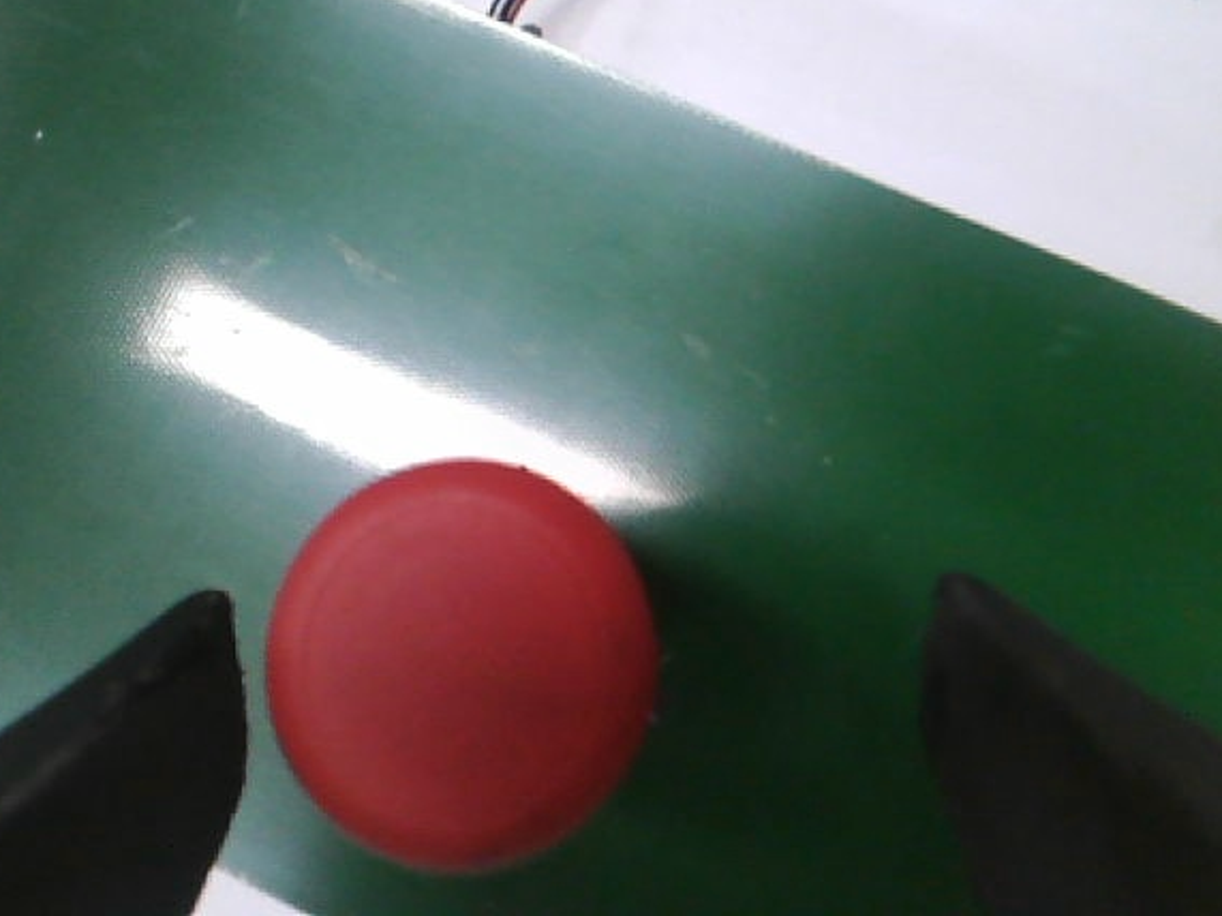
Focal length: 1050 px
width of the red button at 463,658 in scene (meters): 0.039
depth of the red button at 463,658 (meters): 0.106
